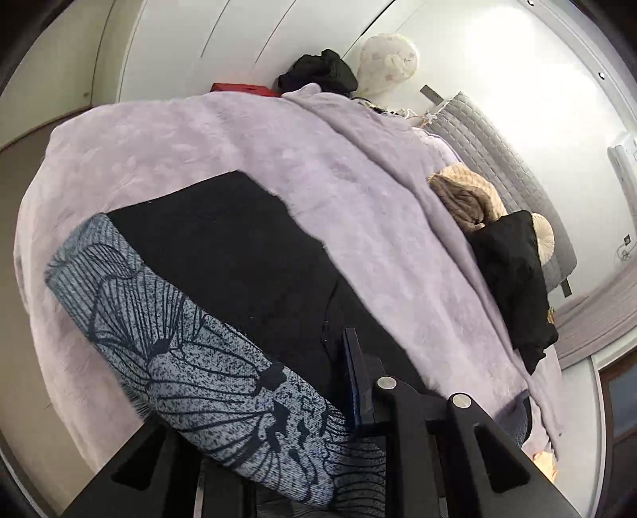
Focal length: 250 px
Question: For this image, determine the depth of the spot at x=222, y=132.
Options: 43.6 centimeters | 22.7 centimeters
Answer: 22.7 centimeters

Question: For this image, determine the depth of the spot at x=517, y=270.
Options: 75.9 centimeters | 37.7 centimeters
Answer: 37.7 centimeters

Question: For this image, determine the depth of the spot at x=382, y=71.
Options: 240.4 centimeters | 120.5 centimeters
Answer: 120.5 centimeters

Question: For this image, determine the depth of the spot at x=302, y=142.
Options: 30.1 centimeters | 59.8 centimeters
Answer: 30.1 centimeters

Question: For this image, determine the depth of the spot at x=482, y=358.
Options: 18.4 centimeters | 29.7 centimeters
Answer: 29.7 centimeters

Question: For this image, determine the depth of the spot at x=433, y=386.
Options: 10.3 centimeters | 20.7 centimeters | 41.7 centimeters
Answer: 20.7 centimeters

